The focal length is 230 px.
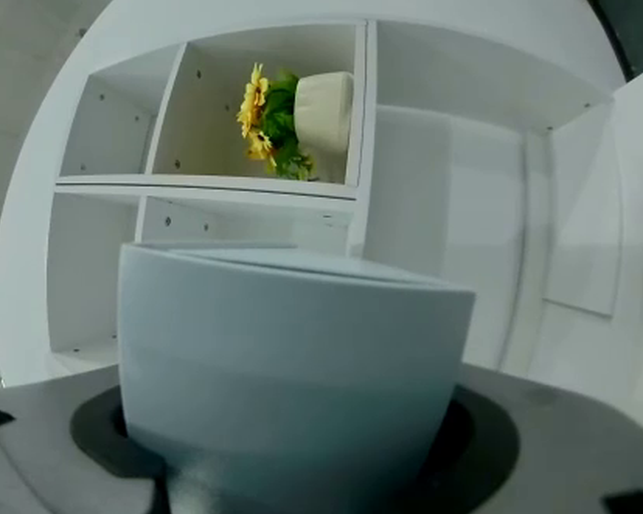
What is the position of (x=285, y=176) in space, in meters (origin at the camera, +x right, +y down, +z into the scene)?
(-0.062, -0.142, 0.393)

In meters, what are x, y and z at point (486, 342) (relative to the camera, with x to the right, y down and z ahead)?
(0.402, 0.207, 0.511)

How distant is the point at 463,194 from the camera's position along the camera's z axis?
0.506 meters

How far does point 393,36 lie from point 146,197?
48.0 centimetres

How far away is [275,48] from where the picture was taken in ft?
1.035

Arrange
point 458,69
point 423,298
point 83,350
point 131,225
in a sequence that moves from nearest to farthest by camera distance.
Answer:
point 423,298, point 458,69, point 83,350, point 131,225

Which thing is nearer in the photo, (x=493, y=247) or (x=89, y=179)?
(x=89, y=179)

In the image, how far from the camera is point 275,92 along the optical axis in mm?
280

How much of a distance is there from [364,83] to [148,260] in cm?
33.2

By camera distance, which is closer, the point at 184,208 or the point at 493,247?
the point at 184,208

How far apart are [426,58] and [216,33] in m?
0.371

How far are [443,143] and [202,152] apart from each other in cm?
54.6

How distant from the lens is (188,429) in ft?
0.172

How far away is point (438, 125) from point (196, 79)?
54.7 cm

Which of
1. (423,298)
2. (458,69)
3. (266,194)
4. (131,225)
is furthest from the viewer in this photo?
(131,225)

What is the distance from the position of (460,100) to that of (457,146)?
0.357 feet

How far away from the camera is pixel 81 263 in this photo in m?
0.418

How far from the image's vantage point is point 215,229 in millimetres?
522

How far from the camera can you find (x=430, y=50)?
12.14 inches

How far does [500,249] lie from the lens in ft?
1.649

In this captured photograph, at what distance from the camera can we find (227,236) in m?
0.534

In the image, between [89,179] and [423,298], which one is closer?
[423,298]

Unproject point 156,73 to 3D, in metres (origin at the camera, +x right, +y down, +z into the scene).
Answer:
(-0.352, -0.406, 0.349)
